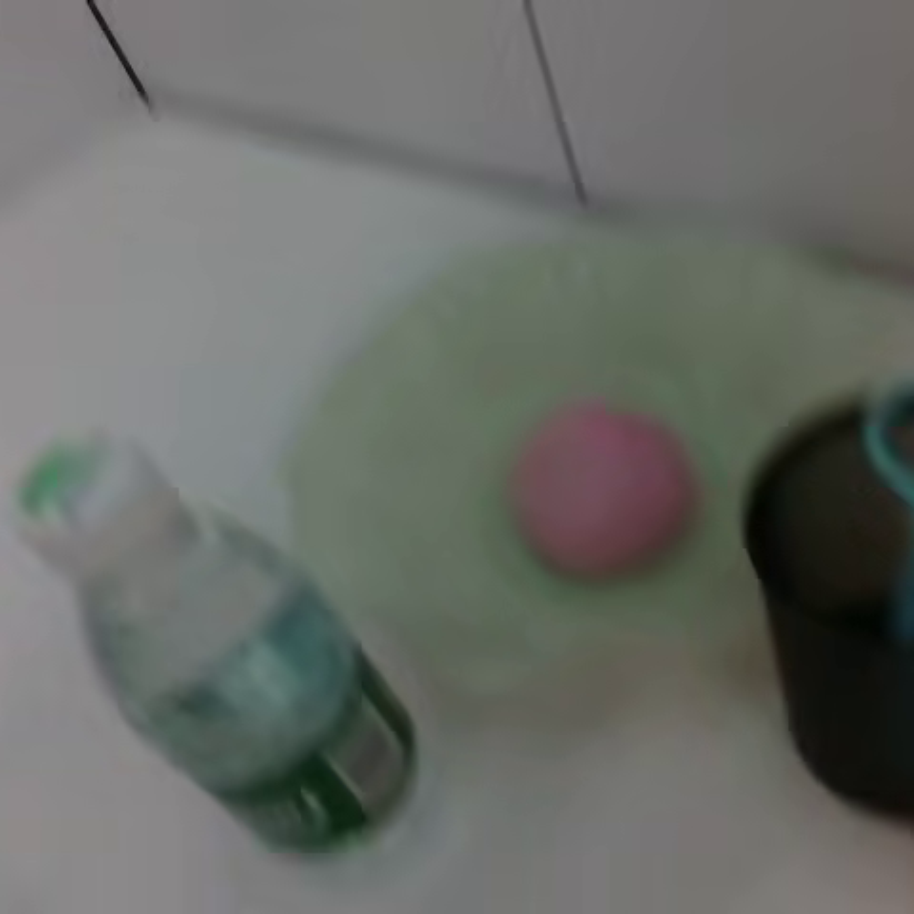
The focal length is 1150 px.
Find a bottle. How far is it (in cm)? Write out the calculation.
Position in the image: (227, 661)
Opposite edges: (130, 721), (289, 562)
Apparent size = sqrt((289 - 130)^2 + (721 - 562)^2) = 225 px
Real size: about 5.6 cm
Distance from the camera = focal length * real size / apparent size = 1150 * 5.6 / 225 = 28.6 cm
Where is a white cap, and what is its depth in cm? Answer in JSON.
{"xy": [96, 503], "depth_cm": 25.3}
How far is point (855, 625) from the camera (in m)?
0.29
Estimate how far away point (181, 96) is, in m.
0.79
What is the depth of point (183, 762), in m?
0.31
